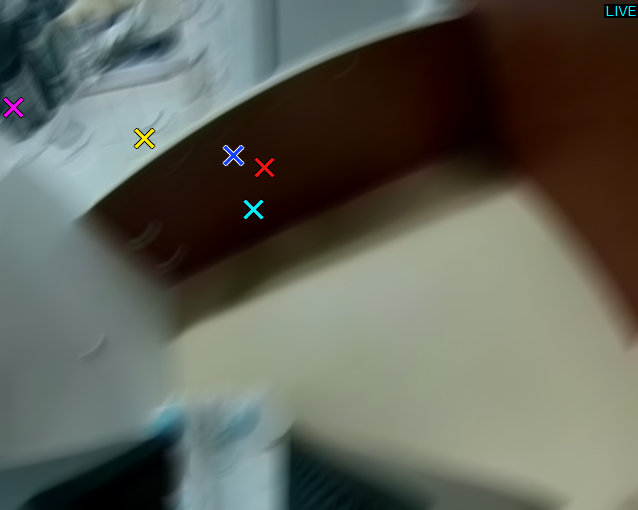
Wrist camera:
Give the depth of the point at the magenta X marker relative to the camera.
Roughly 92.7 centimetres.
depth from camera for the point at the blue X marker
Maybe 16.1 centimetres.
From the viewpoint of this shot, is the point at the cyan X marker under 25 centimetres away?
Yes
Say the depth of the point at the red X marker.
Maybe 17.6 centimetres.
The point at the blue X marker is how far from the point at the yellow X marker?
Close to 154.6 centimetres.
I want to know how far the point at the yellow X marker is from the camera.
Roughly 128.3 centimetres.
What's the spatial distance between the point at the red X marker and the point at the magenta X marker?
That's roughly 206.9 centimetres.
